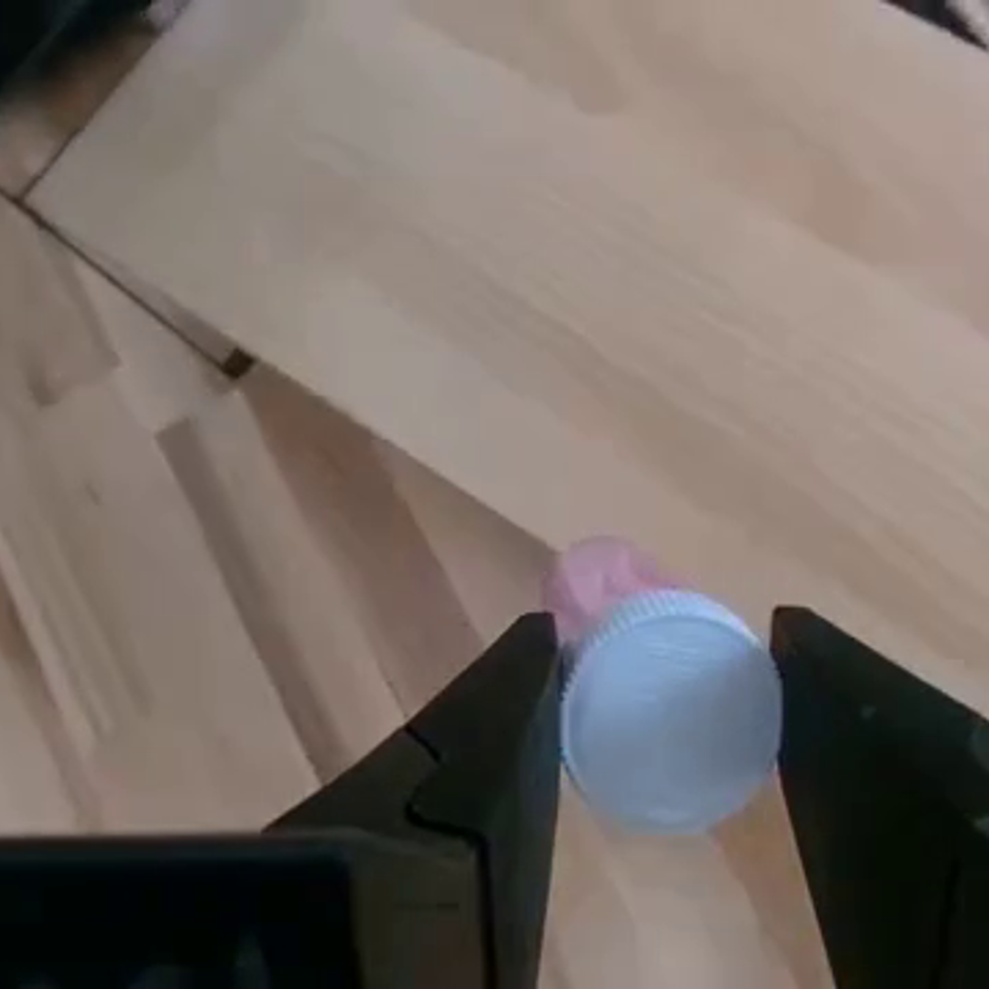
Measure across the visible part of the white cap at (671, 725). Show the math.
Actual span ~ 2.6 cm
Edge pixels: (671, 592), (671, 831)
Span in the image = 831 - 592 = 239 px
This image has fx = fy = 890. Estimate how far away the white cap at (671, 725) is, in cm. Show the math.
Depth = focal length * actual span / span in the image = 890 * 2.6 / 239 = 9.7 cm
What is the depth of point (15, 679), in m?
0.386
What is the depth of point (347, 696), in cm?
37.9
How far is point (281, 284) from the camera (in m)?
0.260
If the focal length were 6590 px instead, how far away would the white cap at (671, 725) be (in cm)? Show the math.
Depth = focal length * actual span / span in the image = 6590 * 2.6 / 239 = 71.7 cm
